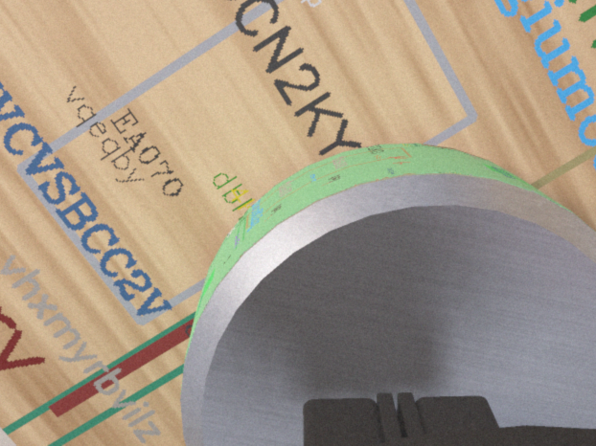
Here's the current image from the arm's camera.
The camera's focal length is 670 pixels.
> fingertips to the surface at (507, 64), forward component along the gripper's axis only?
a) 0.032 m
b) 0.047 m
b
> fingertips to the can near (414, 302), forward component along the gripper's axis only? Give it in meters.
0.010 m
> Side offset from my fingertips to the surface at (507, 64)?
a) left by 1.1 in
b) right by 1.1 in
b
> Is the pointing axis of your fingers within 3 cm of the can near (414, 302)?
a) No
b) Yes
b
